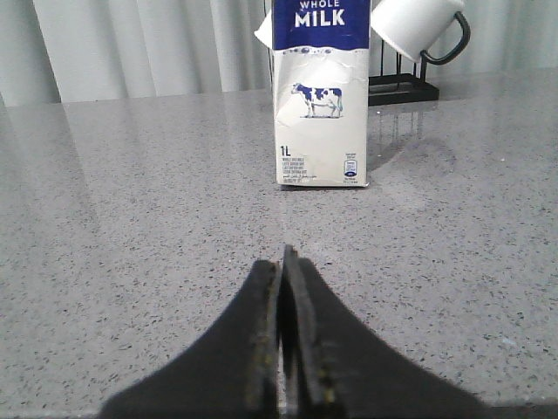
Looking at this photo, is the surface at (200, 25) farther from the camera than the surface at (174, 188)?

yep

Let me know the depth of the surface at (84, 77). Give it in metres. A rough figure will do.

approx. 0.76 meters

Looking from the camera, how much further away is the surface at (426, 98) than the surface at (542, 305)? Give it in metres. A rough figure will do.

approx. 0.38 meters

So how far away from us is the surface at (324, 107) in this picture? Give it in metres. A rough figure will do.

approx. 0.33 meters

How far away from the viewer does the surface at (517, 256) sit? Give it in metres. A rough figure will do.

approx. 0.26 meters

